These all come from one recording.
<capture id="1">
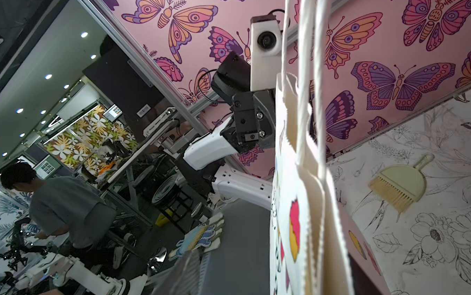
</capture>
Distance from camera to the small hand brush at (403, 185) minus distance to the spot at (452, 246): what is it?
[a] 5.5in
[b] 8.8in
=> a
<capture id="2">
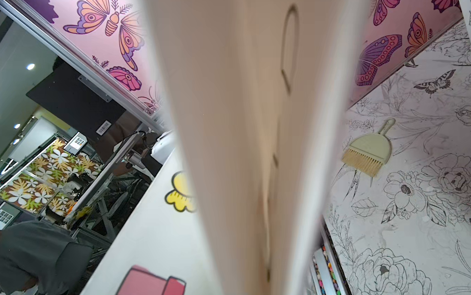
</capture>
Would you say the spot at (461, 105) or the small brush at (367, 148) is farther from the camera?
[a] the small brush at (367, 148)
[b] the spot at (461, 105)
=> a
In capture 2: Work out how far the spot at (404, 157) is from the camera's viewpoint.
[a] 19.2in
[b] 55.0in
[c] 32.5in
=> a
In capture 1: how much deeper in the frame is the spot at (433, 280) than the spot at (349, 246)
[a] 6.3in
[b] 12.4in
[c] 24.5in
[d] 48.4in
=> b
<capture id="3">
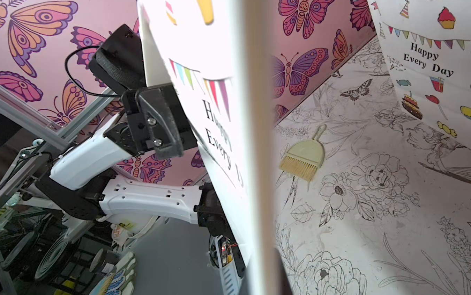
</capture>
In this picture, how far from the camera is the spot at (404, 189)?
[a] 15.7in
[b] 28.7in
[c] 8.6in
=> a
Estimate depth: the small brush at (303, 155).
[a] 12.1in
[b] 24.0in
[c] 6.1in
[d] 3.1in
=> b
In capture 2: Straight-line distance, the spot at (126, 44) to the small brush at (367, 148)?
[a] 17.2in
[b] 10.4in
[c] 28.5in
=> c
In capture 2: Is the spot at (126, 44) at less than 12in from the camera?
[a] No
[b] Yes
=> a
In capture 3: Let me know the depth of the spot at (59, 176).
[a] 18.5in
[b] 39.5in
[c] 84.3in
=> a
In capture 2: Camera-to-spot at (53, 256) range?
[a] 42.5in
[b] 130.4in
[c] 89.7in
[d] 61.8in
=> c
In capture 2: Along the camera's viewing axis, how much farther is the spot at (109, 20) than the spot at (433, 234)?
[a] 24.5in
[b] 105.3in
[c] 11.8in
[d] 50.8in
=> c
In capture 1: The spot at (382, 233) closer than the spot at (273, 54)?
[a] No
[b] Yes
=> a
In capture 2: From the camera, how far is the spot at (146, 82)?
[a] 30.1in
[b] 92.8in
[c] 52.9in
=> a
